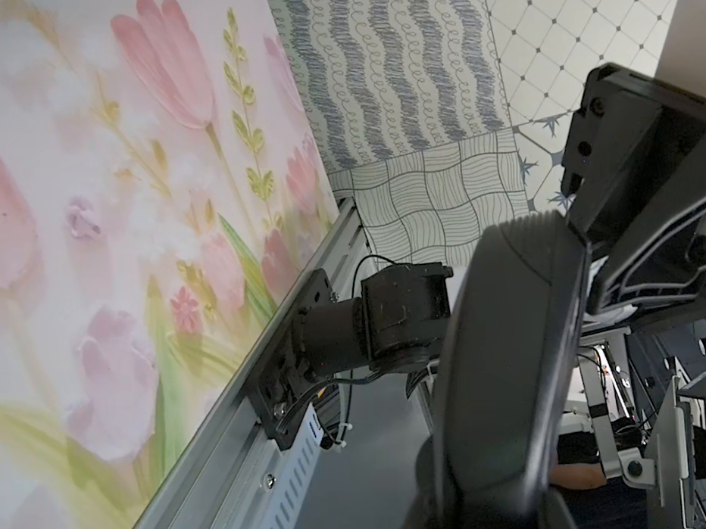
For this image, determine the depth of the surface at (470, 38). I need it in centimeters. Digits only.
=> 68.0
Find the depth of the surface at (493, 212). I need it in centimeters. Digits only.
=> 77.4
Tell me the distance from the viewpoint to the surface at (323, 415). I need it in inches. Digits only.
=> 21.9
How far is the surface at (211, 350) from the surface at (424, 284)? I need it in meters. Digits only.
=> 0.173
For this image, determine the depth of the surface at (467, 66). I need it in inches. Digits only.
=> 27.4
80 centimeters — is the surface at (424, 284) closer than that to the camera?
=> Yes.
